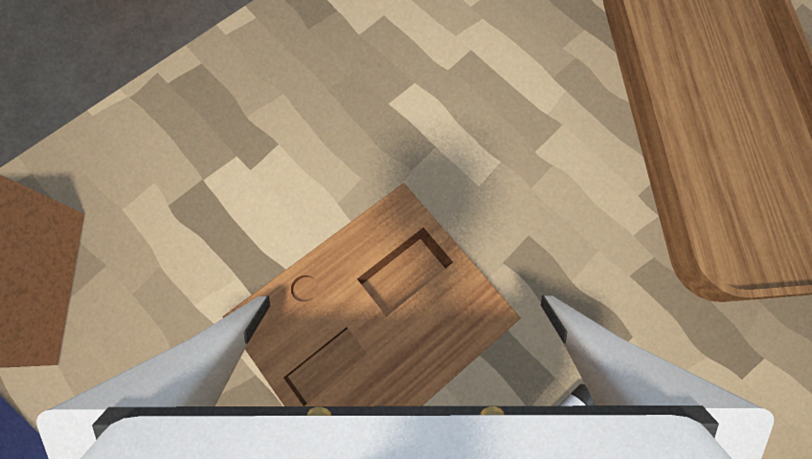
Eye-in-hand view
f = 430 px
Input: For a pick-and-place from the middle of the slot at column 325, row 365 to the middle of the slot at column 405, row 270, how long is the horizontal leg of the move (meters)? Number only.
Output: 0.051
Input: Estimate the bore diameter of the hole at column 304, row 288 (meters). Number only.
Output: 0.011
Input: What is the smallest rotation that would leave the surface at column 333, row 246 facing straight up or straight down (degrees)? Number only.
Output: 0
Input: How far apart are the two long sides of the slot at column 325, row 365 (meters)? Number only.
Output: 0.014
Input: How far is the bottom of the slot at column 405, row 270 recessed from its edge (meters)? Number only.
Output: 0.020
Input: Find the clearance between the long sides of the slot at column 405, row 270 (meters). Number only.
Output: 0.021
